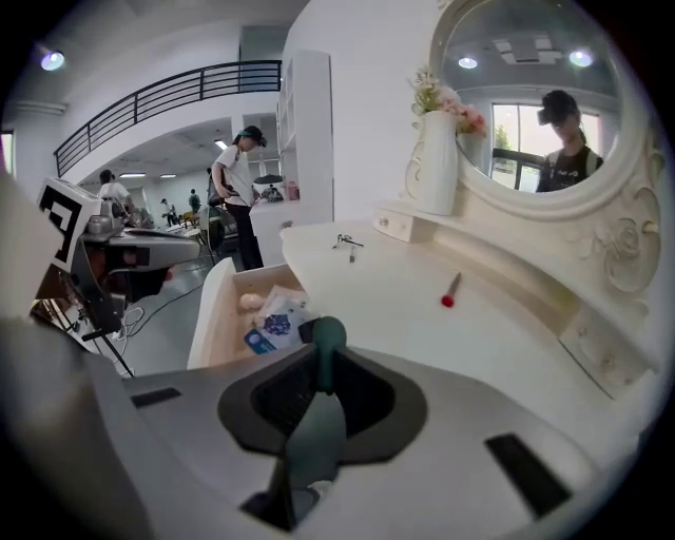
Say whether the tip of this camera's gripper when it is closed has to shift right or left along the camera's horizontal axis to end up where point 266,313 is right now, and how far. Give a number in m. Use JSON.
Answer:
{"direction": "left", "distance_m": 0.154}

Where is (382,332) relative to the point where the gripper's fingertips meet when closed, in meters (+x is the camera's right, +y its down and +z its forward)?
(0.066, 0.020, 0.065)

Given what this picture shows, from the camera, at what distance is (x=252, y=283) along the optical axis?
0.429m

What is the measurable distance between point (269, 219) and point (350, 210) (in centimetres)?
55.1

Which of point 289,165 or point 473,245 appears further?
point 289,165

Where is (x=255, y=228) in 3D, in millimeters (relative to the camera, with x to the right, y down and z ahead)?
(-518, -284, 1022)

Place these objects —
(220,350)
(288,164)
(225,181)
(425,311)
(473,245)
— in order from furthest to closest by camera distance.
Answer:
(288,164) → (225,181) → (473,245) → (220,350) → (425,311)

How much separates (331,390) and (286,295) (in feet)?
1.153

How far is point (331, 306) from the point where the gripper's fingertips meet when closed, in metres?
0.108

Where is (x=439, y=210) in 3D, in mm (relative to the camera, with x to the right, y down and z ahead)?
(248, -135, 311)

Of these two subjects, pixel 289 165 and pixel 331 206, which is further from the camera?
pixel 289 165

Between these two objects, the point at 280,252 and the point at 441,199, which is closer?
the point at 441,199

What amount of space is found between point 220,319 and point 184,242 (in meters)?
0.182

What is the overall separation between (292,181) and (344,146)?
0.759 meters

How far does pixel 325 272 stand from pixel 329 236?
191 mm

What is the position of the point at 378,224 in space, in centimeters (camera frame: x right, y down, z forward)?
(15.1, -14.5, 48.5)

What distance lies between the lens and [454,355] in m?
0.133

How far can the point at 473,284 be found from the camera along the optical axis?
235mm

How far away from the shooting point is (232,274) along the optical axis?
0.410 meters

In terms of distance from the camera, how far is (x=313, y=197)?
3.475 ft

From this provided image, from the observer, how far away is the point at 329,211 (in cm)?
114.9

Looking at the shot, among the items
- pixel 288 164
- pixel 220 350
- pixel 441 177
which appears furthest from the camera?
pixel 288 164

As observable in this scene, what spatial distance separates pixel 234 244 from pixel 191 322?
1.359 metres

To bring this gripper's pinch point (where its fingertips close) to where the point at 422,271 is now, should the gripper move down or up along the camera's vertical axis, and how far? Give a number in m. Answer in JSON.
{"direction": "up", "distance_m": 0.049}

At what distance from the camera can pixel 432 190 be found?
303 millimetres

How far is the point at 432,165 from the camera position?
281 millimetres

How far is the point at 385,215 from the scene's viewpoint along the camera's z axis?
1.456ft
